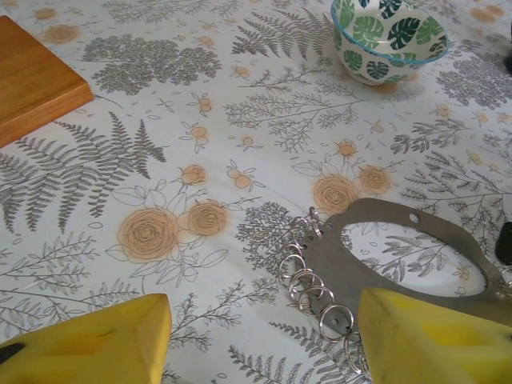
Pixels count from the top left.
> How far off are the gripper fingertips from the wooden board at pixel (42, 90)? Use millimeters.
258 mm
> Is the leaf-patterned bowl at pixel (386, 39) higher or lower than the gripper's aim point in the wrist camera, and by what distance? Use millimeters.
Up by 75 mm
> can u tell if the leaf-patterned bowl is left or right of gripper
Right
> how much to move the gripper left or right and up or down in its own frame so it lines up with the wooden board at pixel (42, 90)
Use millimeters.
Left by 175 mm / up by 38 mm
